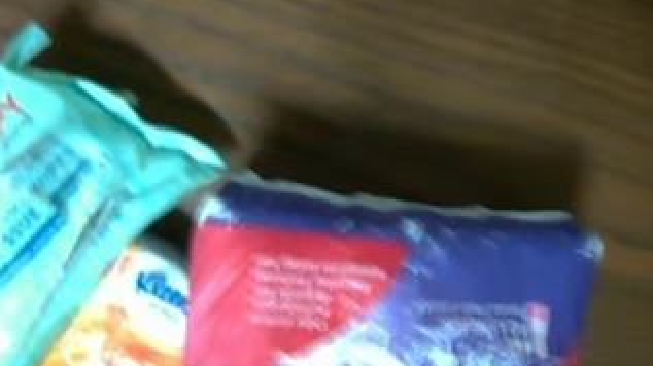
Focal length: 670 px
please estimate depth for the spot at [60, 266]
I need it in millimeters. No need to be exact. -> 219 mm
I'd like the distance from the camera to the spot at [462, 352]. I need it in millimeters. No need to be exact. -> 193 mm
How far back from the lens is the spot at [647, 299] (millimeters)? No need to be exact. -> 274 mm
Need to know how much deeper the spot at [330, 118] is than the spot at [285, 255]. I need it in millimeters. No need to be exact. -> 66 mm
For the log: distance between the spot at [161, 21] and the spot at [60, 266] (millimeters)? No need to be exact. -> 92 mm
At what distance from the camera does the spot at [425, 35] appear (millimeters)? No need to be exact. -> 257 mm
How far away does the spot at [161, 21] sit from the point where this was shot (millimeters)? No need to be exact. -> 249 mm
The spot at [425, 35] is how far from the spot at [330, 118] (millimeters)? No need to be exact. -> 47 mm
